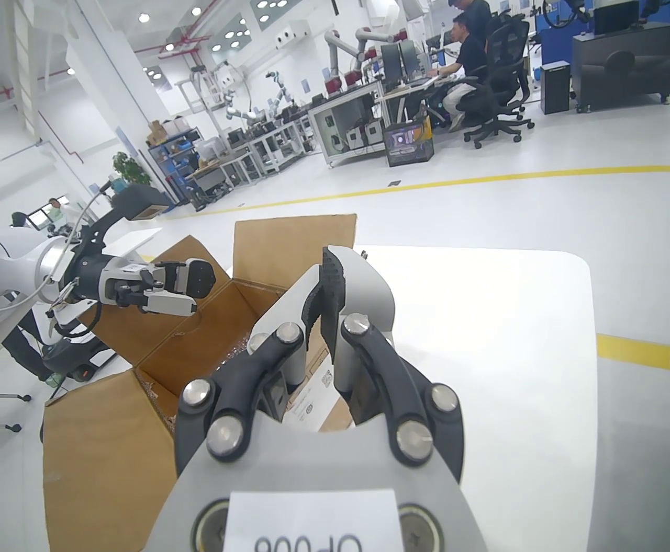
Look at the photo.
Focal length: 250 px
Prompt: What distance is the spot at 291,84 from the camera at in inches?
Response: about 208.2 inches

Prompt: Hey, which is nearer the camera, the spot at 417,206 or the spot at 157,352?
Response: the spot at 157,352

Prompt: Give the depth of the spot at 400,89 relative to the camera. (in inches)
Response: about 104.4 inches

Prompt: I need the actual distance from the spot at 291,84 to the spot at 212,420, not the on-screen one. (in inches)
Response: about 260.2 inches

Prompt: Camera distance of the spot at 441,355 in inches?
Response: about 13.6 inches

